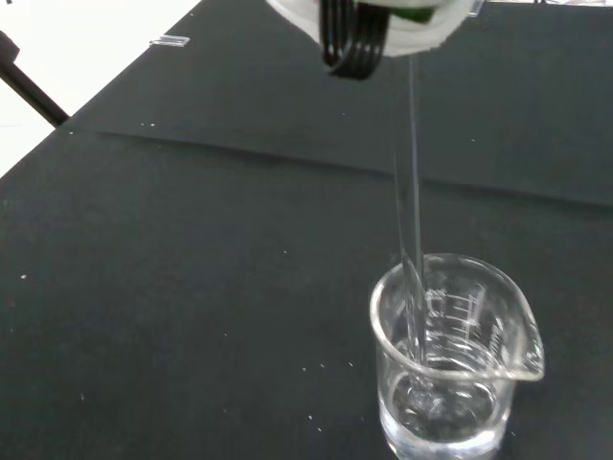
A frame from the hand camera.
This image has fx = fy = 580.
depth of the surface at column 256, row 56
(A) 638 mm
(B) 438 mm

(A)

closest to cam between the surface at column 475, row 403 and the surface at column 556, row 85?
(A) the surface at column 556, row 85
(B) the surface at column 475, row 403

(B)

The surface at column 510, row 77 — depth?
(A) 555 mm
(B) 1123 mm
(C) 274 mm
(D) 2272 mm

(A)

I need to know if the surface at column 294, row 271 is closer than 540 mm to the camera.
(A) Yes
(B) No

(A)

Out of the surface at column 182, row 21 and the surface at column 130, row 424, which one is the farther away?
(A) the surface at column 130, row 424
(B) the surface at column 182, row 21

(B)

